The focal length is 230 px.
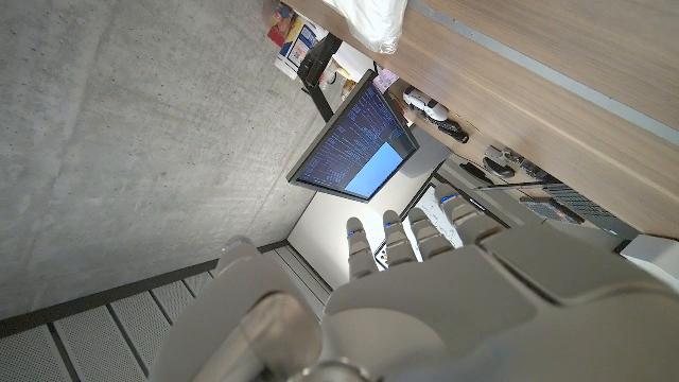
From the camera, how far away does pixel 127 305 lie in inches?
49.11

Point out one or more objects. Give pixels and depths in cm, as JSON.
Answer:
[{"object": "tissue", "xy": [370, 19], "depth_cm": 28.6}]

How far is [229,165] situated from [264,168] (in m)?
0.296

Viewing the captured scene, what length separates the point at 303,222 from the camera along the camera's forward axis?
2.663 meters

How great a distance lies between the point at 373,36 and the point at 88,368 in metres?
1.529

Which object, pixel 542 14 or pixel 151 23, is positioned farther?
pixel 151 23

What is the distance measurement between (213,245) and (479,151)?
176.3cm

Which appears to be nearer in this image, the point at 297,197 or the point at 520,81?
the point at 520,81

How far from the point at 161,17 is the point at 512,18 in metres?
1.056

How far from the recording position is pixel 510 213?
1814 millimetres

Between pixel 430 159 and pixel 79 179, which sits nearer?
pixel 79 179

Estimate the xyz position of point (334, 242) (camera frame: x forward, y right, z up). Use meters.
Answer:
(2.511, -0.063, -0.390)

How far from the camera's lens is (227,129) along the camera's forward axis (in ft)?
4.134

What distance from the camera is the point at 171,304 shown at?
1.397m

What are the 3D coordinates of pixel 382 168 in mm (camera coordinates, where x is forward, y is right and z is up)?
(1034, 184, 140)

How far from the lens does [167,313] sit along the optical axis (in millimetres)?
1337

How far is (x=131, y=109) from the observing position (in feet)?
2.899

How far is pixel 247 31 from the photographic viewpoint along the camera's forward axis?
41.14 inches
